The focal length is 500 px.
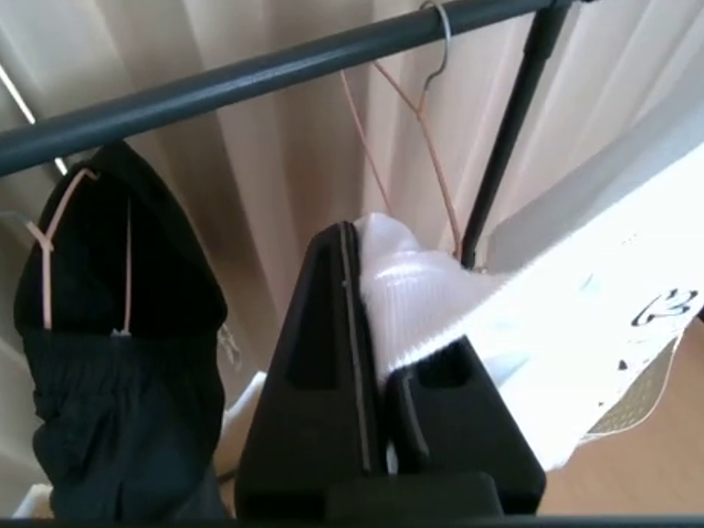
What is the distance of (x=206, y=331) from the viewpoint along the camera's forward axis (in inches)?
18.92

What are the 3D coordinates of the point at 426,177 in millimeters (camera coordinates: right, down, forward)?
(147, -174, 1014)

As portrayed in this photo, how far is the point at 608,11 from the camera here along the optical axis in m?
0.857

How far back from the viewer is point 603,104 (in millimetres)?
1100

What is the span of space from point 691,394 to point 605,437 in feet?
1.029

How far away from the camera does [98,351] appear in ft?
1.191

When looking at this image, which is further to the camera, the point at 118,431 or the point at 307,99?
the point at 307,99

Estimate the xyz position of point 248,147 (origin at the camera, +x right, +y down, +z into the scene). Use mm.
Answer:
(-147, -164, 689)

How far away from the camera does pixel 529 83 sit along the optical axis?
1.440 feet

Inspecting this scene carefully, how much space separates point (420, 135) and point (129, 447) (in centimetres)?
71.3

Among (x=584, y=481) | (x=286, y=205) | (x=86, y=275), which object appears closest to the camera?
(x=86, y=275)

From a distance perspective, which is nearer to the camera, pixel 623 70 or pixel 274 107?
pixel 274 107

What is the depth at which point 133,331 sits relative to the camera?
1.527 feet

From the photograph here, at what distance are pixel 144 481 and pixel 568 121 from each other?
3.455 feet

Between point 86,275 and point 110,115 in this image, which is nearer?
point 110,115

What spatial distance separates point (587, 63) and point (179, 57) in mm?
765

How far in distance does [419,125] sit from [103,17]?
542 millimetres

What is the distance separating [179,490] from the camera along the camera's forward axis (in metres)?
0.433

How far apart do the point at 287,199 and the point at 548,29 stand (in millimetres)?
529

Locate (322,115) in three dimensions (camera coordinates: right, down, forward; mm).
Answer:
(-45, -219, 728)

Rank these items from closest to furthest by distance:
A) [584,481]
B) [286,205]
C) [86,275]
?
1. [86,275]
2. [286,205]
3. [584,481]

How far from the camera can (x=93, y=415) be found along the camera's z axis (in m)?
0.360

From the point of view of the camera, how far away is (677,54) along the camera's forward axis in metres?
1.074
